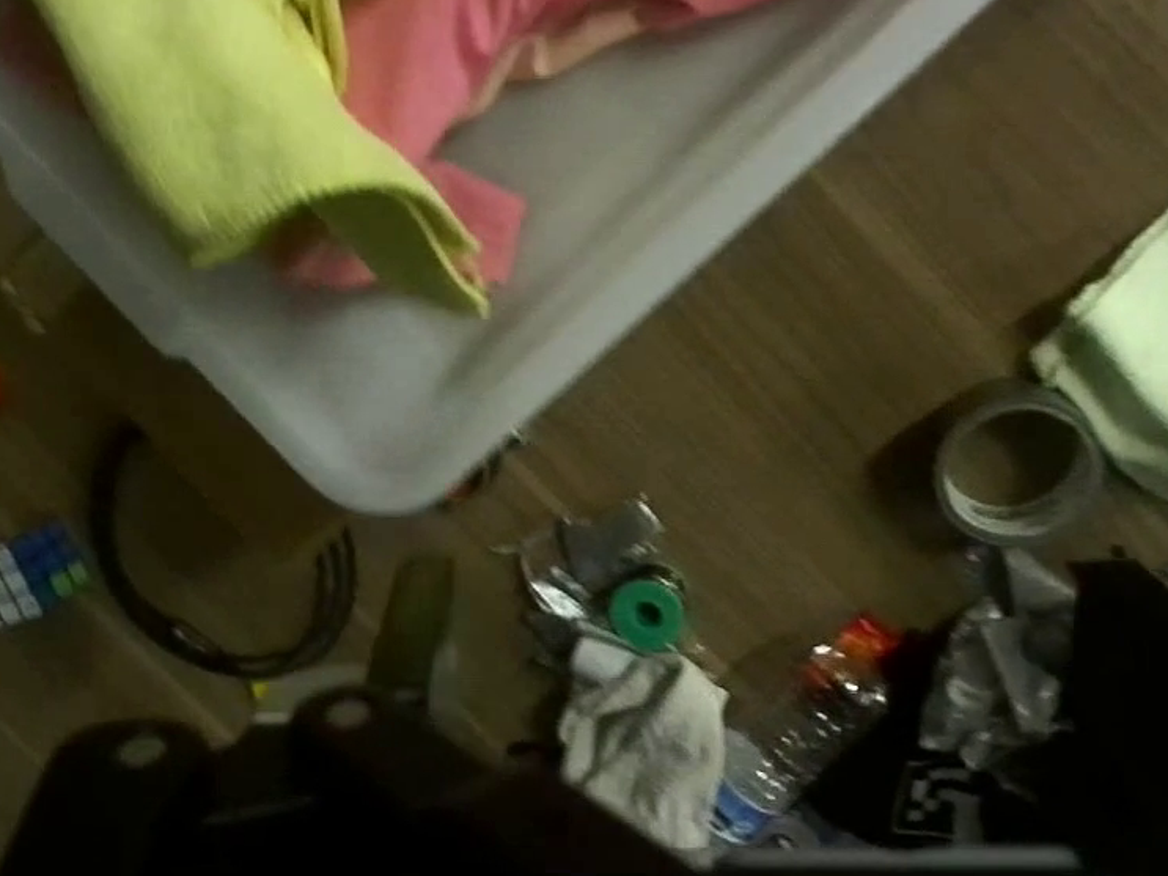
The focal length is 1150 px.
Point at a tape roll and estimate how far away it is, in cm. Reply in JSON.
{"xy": [1010, 524], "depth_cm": 67.6}
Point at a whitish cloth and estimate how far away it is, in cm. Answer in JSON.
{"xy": [640, 721], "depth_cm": 73.9}
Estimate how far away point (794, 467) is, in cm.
72.0
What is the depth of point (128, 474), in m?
0.84
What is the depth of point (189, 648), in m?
0.88
